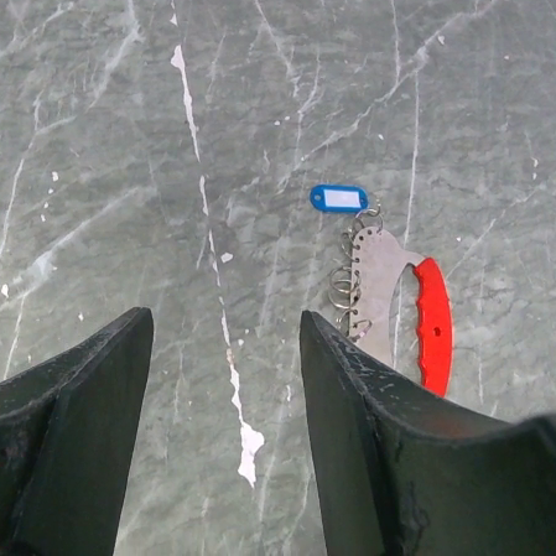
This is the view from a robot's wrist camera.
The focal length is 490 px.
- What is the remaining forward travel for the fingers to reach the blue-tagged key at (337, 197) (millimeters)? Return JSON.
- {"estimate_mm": 202}
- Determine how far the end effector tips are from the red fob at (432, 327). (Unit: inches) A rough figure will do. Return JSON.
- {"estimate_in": 10}
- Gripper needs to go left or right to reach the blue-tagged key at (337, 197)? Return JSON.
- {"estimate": "right"}
